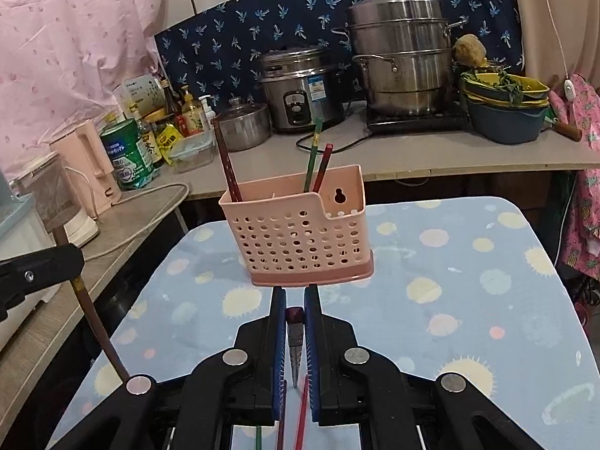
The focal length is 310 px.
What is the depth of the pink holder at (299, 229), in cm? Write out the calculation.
Actual size ~ 18.2 cm
Edge pixels: (236, 241), (366, 220)
Size in pixels = sqrt((366 - 236)**2 + (241 - 220)**2) = 132 px
Distance = focal length * actual size / size in pixels = 310 * 18.2 / 132 = 42.7 cm
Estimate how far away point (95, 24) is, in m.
0.781
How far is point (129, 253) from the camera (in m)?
0.542
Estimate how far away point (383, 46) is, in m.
0.664
